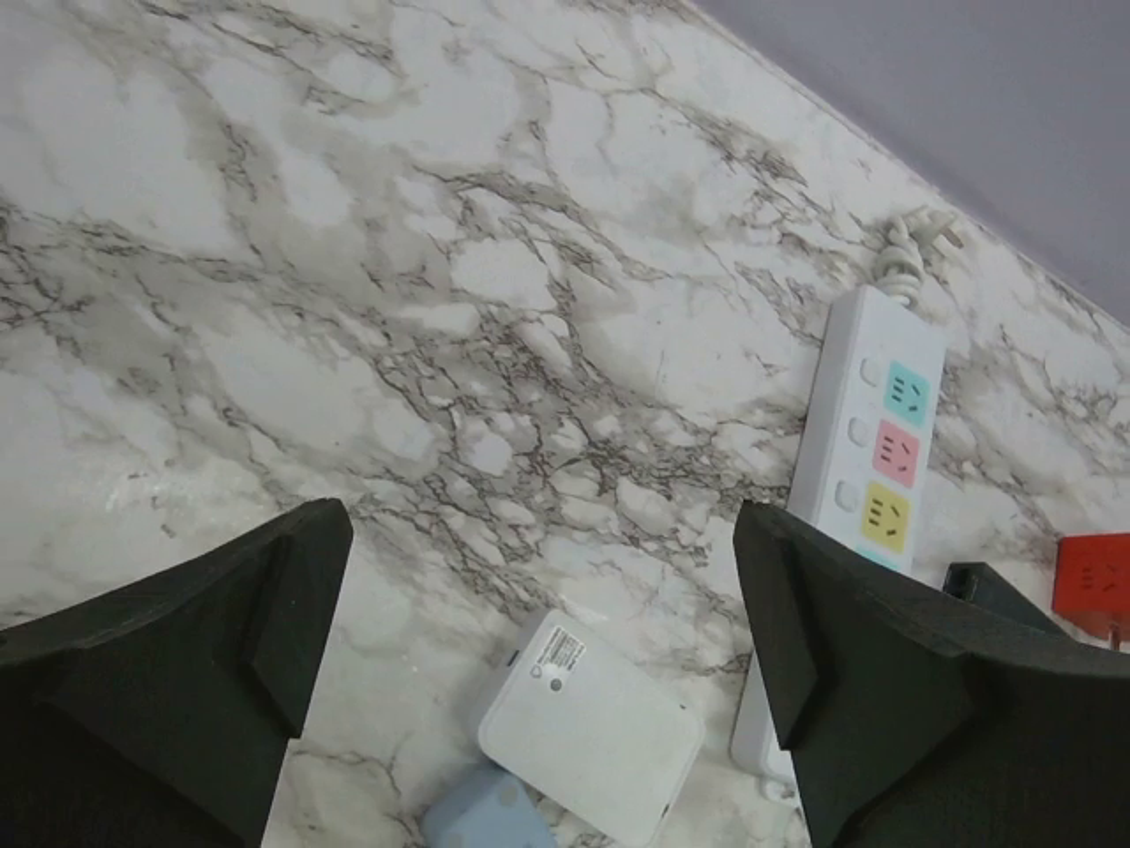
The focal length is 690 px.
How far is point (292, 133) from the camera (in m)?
0.339
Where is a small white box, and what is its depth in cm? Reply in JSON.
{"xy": [567, 714], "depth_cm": 31.2}
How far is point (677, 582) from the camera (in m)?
0.374
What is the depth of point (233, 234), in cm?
31.8
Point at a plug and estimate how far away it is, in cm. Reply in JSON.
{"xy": [1092, 564], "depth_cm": 48.7}
